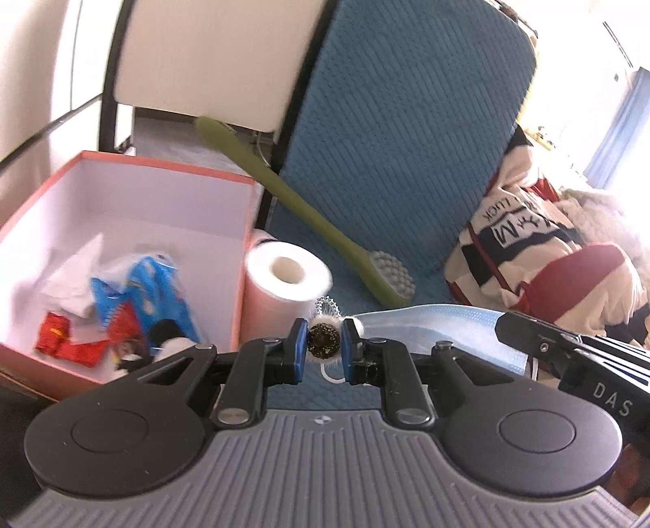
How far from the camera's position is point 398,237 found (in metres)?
0.554

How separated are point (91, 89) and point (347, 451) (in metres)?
0.795

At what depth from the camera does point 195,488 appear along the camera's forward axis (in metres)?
0.038

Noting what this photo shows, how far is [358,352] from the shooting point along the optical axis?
0.103 meters

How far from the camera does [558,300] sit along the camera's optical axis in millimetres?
357

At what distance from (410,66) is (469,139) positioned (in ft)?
0.530

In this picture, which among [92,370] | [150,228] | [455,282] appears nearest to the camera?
[92,370]

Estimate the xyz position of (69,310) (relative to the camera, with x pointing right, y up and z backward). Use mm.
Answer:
(-310, -64, -269)

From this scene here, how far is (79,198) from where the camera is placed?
37.7cm

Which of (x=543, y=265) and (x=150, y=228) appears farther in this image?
(x=150, y=228)

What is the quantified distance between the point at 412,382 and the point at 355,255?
0.398 meters

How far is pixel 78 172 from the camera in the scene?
35.3 centimetres

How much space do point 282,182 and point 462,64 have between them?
0.341m

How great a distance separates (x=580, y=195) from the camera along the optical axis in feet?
2.312

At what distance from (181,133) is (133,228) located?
152.3 centimetres

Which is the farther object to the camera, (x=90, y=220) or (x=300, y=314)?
(x=90, y=220)

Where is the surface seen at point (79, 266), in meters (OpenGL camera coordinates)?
(-0.329, -0.011, -0.311)

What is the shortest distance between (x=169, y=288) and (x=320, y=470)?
0.933ft

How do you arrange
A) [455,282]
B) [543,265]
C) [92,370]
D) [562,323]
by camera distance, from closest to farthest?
[92,370], [562,323], [543,265], [455,282]

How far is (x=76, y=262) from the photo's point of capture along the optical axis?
1.035 feet

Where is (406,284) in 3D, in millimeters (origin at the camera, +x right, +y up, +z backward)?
(129, -43, -490)

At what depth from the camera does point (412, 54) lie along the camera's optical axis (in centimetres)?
36.6

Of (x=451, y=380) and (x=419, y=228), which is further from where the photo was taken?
(x=419, y=228)
